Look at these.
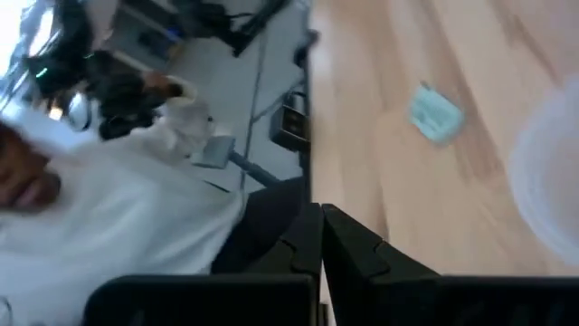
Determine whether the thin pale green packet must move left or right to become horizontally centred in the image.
left

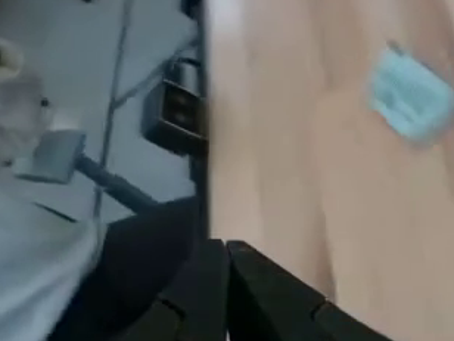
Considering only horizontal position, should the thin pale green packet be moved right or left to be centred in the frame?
left

